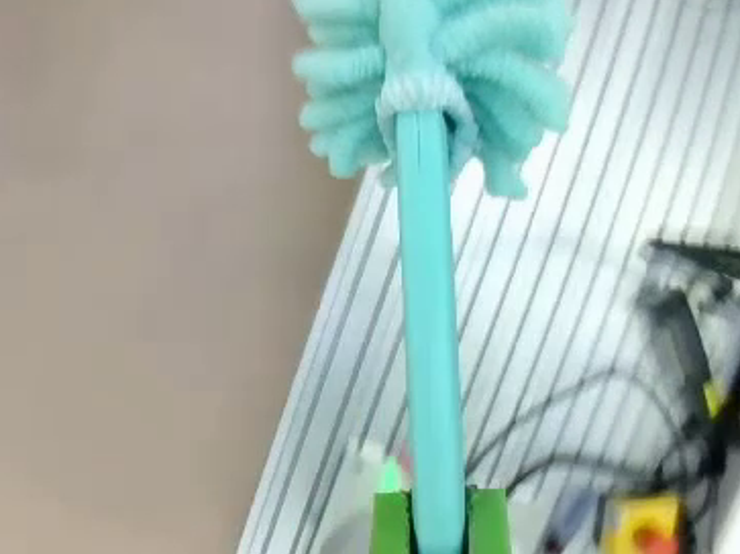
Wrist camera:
> Depth-wise, which is further back, point (166, 552) or point (471, 259)?
Point (471, 259).
> How much is the distance from point (435, 428) to point (439, 369), in cm?
1.1 cm.
> how far away is point (374, 275) from the camera in this shot
Give it in cm.
72.5 cm.
> Find the depth of point (661, 172). Give it in cm.
76.7 cm.
> Please report the distance between the lens and point (439, 369). Give it in cm.
13.1 cm.
> Compare point (435, 428) with point (151, 288): which one is closer to the camera?
Point (435, 428).
> How far apart, point to point, are point (661, 172) and point (471, 259), in cm?
24.0 cm.
